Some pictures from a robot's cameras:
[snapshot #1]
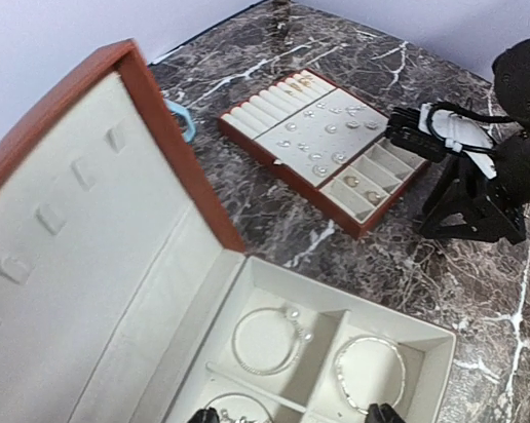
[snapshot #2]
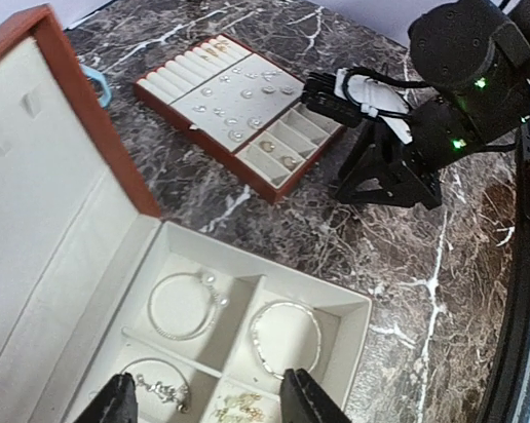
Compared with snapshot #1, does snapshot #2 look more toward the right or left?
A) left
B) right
B
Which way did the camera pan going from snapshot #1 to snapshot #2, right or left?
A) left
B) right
B
